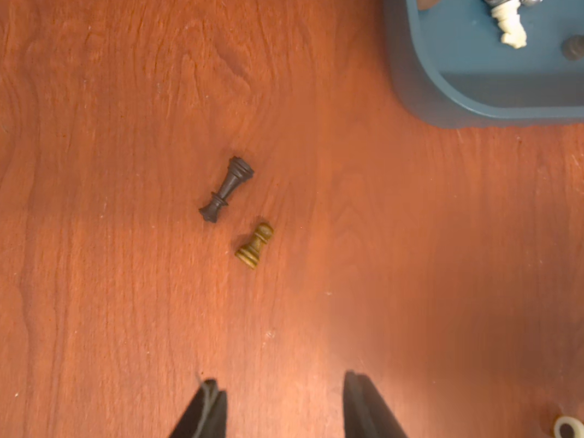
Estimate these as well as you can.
Advancing 60 millimeters: do the gripper fingertips pass the gold pawn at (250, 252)?
No.

Is the gold pawn to the left of the parallel jaws?
Yes.

